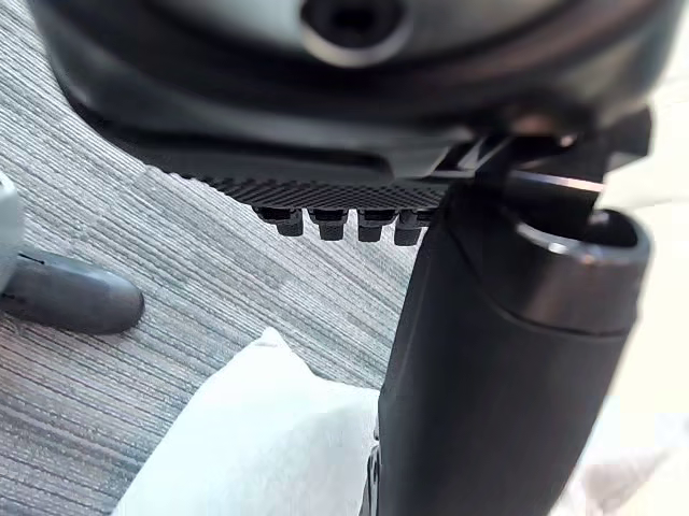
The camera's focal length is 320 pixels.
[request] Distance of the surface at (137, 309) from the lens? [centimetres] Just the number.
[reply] 36.9
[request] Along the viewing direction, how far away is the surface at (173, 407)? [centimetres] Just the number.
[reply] 37.8
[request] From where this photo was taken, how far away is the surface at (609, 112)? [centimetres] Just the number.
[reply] 4.5
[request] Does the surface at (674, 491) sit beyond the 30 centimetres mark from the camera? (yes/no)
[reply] no
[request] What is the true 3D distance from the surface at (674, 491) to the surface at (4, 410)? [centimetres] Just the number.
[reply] 53.7
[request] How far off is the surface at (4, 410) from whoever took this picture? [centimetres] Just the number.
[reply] 30.8
